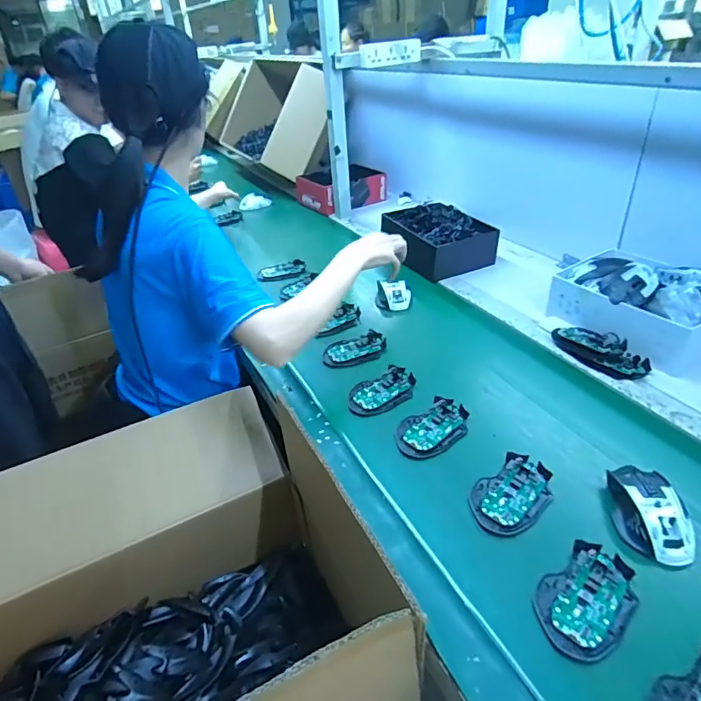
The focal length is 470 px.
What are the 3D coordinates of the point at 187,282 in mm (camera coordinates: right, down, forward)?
(-249, -106, 702)

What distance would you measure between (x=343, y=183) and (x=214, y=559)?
3.296 feet

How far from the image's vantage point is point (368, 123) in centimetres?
155.6

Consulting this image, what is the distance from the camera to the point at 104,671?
64.6 centimetres

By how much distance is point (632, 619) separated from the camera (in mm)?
462

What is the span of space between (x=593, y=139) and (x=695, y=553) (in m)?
0.819

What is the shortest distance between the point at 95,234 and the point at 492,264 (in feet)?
4.168

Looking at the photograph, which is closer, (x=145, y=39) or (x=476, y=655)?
(x=476, y=655)

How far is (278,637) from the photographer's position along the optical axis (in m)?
0.720

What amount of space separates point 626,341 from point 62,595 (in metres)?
0.955

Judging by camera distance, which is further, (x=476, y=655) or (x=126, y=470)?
(x=126, y=470)

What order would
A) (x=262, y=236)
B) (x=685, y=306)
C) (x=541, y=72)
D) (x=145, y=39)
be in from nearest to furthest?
(x=145, y=39) < (x=685, y=306) < (x=541, y=72) < (x=262, y=236)

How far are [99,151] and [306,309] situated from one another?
3.803 ft

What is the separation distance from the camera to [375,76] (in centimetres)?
147.9

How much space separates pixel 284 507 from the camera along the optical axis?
804 mm

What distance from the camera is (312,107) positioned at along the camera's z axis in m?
1.482

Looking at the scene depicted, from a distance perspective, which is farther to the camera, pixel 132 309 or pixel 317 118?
pixel 317 118

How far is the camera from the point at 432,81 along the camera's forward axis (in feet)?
4.350

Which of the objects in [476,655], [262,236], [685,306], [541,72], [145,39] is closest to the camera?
[476,655]

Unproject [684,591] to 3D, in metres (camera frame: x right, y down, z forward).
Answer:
(0.322, 0.231, 0.476)

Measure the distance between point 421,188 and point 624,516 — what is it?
1181 millimetres

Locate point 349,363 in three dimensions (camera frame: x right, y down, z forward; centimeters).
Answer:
(-0.4, 2.0, 80.8)

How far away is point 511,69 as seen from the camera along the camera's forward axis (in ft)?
3.541
